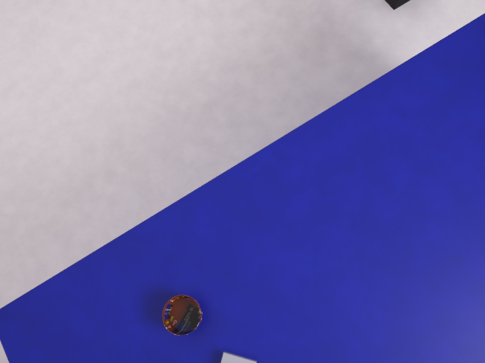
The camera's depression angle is 72 degrees.
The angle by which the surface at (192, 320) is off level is 0 degrees.
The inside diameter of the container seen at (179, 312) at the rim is 0.061 m.
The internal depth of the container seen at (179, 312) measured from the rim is 0.034 m.
